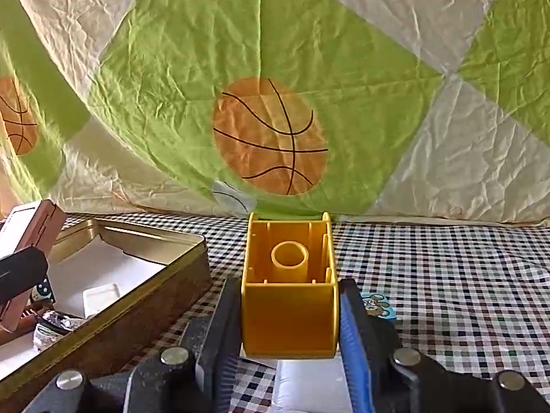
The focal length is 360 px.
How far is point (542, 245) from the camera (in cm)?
37.2
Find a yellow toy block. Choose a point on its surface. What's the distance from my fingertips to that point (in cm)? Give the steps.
Where the fingertips would meet: pixel (290, 294), depth ≈ 12.9 cm
Yellow toy block: pixel (288, 277), depth ≈ 11.8 cm
Forward = object depth - fingertip depth = 11.8 - 12.9 = -1.1 cm
Right of the fingertips ≈ -0.1 cm
Down from the fingertips ≈ -0.9 cm
Distance = √(forward² + right² + down²) = √((-1.1)² + (-0.1)² + (-0.9)²) = 1.4 cm
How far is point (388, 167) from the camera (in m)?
0.450
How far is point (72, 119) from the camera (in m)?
0.528
